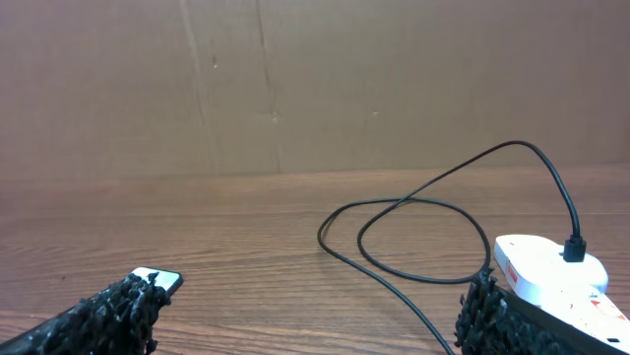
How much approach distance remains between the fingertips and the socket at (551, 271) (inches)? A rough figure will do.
5
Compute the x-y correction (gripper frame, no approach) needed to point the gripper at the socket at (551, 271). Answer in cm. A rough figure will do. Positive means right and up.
(20, -11)
